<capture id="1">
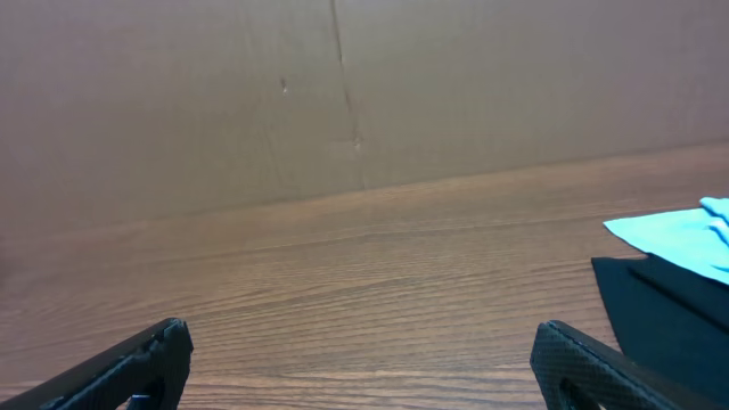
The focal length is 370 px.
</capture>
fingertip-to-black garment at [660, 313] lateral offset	239 mm to the right
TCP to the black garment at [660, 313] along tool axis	161 mm
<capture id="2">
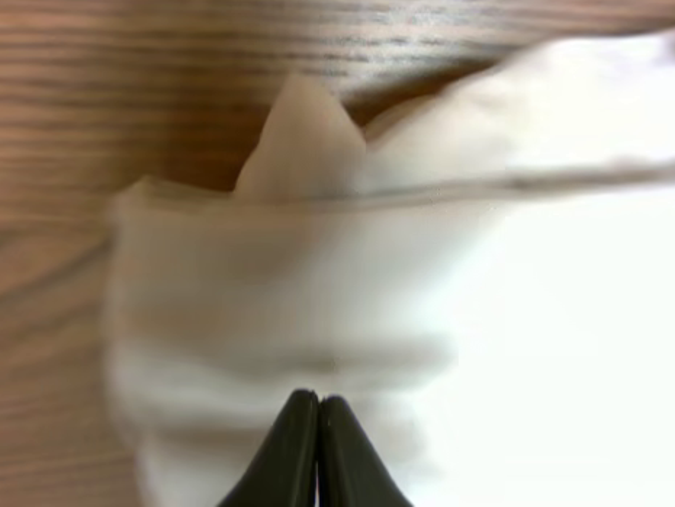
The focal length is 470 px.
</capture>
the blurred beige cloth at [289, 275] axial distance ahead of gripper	43 mm
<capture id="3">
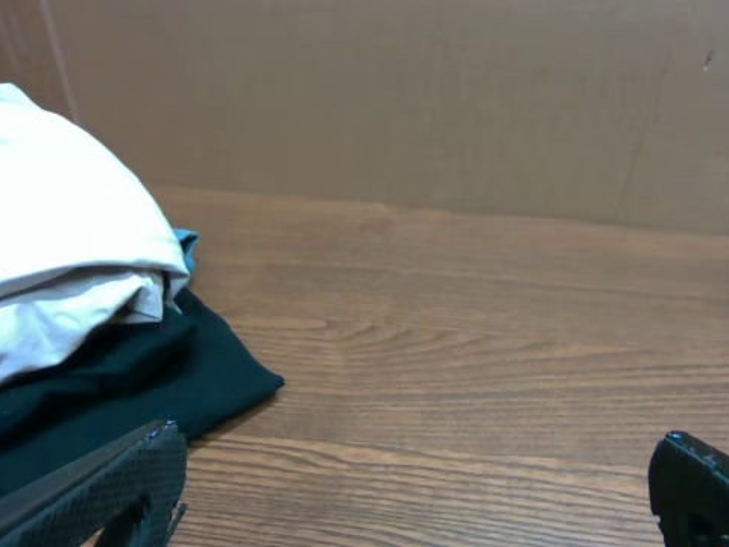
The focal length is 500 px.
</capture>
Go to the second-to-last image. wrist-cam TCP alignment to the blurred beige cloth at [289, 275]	8 mm to the left; 8 mm up
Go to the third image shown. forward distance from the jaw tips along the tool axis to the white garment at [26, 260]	138 mm
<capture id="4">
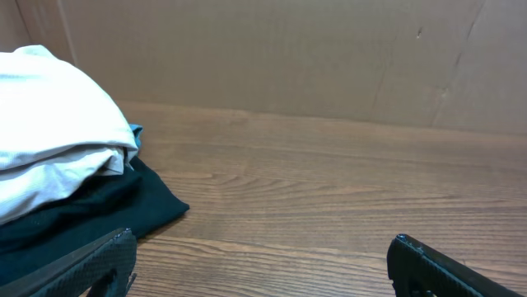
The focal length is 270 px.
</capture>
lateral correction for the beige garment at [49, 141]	186 mm to the left
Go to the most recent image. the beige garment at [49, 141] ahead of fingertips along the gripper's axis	138 mm
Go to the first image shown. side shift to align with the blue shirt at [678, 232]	325 mm to the right
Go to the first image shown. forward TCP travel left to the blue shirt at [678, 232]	261 mm
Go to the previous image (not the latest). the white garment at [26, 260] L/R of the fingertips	left
